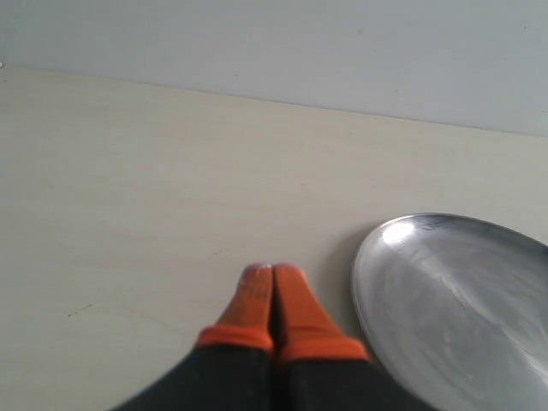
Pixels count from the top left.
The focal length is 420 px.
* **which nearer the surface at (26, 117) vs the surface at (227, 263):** The surface at (227, 263)
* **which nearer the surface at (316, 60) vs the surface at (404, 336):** The surface at (404, 336)
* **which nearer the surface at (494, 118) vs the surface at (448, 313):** The surface at (448, 313)
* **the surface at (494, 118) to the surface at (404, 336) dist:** 494 millimetres
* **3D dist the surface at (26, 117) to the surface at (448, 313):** 511 millimetres
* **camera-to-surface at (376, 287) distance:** 366 millimetres
